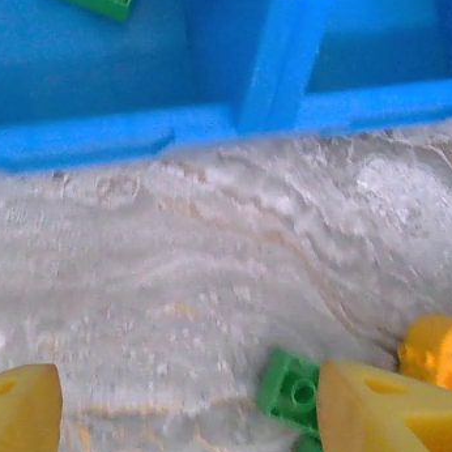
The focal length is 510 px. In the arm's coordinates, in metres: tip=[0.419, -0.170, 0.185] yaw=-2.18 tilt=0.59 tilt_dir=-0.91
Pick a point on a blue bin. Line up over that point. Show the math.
Blue bin: pixel (328, 8)
Spot straight below the gripper: (123, 306)
Offset right in the picture ≈ 0.061 m
Offset up in the picture ≈ 0.107 m
Picture right, in the arm's axes = (cos(yaw), sin(yaw)) = (cos(-2.18), sin(-2.18)) = (-0.572, -0.820)
Picture up, in the arm's axes = (-sin(yaw), cos(yaw)) = (0.820, -0.572)
Move = offset right * picture right + offset up * picture up = 0.061 * (-0.572, -0.820) + 0.107 * (0.820, -0.572) = (0.053, -0.111) m
New position = tip + move = (0.419, -0.170) + (0.053, -0.111) = (0.472, -0.281) m
Distance to move = sqrt(0.053^2 + (-0.111)^2) = 0.123 m
Lined up already (within 0.02 m)? 0.123 >= 0.02, so no
